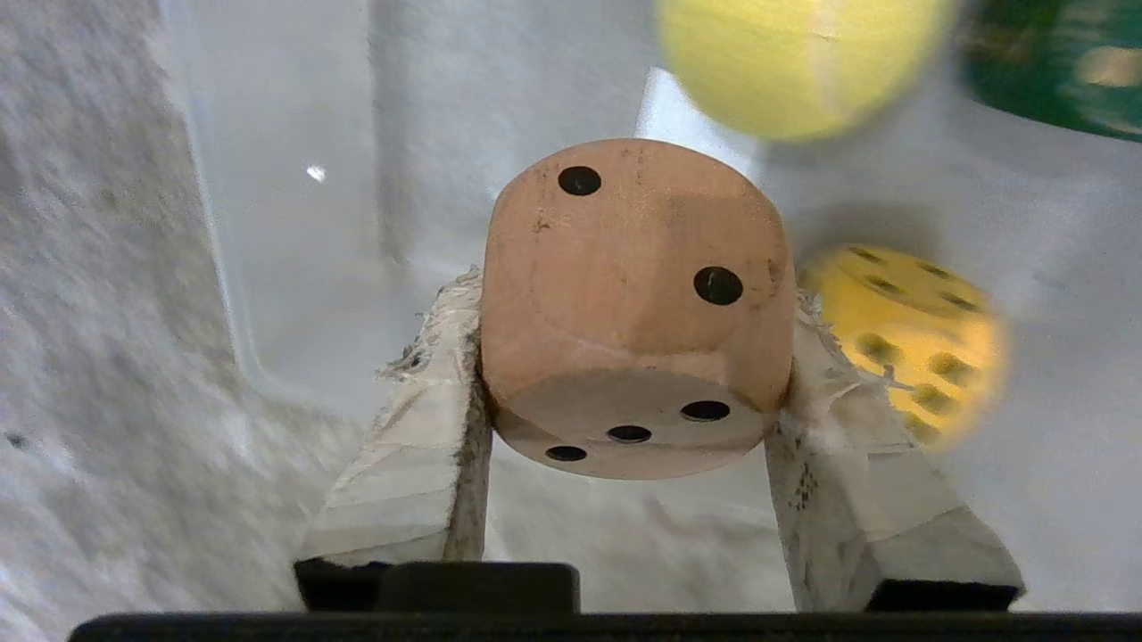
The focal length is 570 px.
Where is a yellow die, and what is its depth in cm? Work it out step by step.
Pixel: (917, 328)
Opposite edges: (850, 246), (982, 405)
Span in the image = √((982 − 850)² + (405 − 246)²) = 207 px
Actual span ≈ 6.3 cm
Depth = focal length × actual span ÷ span in the image = 570 × 6.3 ÷ 207 = 17.3 cm
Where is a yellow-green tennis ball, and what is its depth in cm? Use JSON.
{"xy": [787, 65], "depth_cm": 13.5}
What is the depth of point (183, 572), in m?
0.426
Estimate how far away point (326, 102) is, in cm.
22.6
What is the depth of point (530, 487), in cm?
29.6
